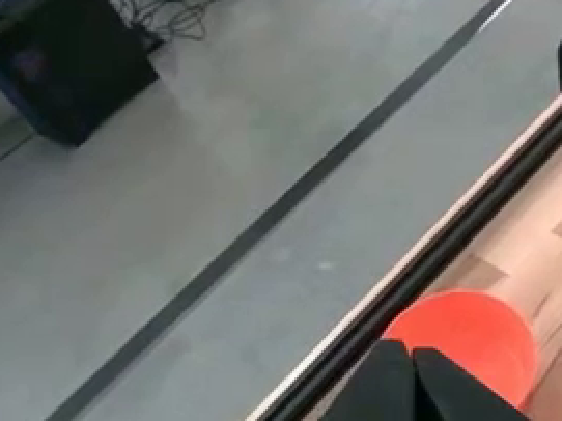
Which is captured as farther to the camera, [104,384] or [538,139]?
[104,384]

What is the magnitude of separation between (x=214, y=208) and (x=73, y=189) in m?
0.67

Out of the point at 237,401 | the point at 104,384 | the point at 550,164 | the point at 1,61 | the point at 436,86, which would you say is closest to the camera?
the point at 550,164

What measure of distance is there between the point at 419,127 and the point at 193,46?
1.24m

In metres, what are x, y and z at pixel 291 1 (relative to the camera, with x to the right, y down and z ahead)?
(0.053, -0.851, 2.815)

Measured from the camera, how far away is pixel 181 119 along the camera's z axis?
2.56 metres

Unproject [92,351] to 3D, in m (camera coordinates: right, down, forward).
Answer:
(-0.526, 0.401, 1.940)

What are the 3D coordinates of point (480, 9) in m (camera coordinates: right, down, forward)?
(0.689, -0.691, 2.293)

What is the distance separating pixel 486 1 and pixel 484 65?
0.36 meters

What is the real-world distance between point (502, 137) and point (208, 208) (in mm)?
924

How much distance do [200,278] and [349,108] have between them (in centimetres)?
73.7

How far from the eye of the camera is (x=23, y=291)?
2.25 meters

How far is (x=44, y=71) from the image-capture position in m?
2.52

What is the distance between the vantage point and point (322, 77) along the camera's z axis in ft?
7.82

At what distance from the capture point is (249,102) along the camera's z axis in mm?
2460

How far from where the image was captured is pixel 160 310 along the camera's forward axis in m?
1.94

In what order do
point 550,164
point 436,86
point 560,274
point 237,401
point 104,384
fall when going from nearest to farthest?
1. point 560,274
2. point 550,164
3. point 237,401
4. point 104,384
5. point 436,86

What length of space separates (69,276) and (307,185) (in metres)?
0.83

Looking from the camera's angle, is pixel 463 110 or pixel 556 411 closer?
pixel 556 411

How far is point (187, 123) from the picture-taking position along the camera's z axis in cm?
252.1

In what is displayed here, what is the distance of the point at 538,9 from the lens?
2.17 metres

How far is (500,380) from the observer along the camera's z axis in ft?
1.53

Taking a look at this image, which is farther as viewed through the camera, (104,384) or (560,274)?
(104,384)
